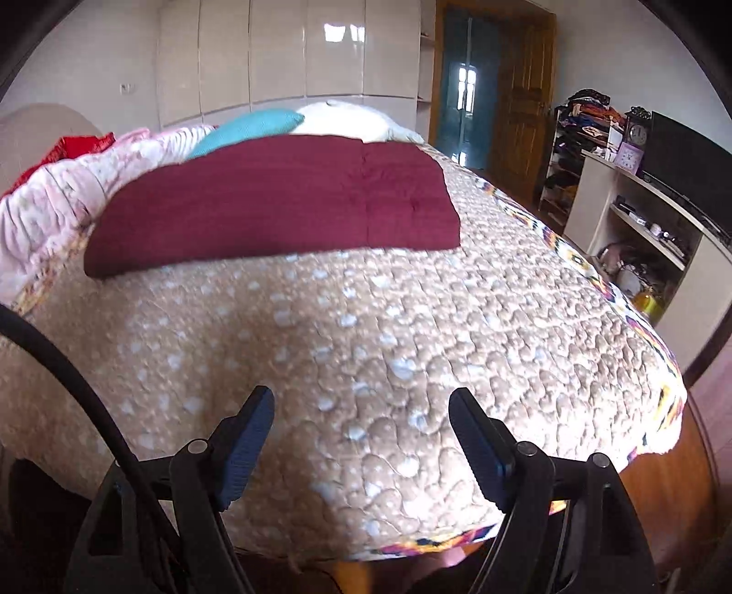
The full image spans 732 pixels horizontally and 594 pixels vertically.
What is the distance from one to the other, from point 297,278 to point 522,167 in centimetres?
283.7

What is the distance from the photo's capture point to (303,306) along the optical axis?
229 mm

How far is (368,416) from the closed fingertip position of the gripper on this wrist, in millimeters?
42

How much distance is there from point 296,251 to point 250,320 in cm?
9.7

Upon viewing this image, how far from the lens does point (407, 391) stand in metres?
0.175

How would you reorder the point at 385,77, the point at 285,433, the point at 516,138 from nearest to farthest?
the point at 285,433 < the point at 385,77 < the point at 516,138

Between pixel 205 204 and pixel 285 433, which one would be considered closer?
pixel 285 433

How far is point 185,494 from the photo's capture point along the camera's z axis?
4.8cm

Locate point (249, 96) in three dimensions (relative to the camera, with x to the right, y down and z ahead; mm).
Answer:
(-838, -1625, 1498)

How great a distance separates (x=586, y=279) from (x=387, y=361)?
296mm

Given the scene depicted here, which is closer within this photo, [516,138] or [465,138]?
[516,138]

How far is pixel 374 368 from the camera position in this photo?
187 millimetres

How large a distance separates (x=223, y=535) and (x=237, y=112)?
2.377 metres

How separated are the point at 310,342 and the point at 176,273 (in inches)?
8.01

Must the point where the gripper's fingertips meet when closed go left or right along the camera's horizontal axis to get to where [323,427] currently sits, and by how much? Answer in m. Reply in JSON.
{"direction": "left", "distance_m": 0.024}

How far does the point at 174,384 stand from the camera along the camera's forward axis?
164mm

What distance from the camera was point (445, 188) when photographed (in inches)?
12.05

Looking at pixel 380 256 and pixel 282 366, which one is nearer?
pixel 282 366

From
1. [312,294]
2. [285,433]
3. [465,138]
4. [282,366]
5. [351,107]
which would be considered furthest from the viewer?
[465,138]

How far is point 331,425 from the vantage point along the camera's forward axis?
15.8 cm

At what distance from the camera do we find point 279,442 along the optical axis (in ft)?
0.488

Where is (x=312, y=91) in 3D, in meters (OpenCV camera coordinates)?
(-0.364, -1.647, 1.564)

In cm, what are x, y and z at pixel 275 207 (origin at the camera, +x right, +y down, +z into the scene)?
(-8.6, -10.6, 25.6)

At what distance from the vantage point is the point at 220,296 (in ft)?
0.784

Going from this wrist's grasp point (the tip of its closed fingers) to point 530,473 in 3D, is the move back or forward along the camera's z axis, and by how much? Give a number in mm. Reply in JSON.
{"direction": "back", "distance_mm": 72}

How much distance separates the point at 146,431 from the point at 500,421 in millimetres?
203

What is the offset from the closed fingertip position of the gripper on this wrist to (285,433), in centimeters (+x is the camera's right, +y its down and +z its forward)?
(-4.7, 3.4, 2.3)
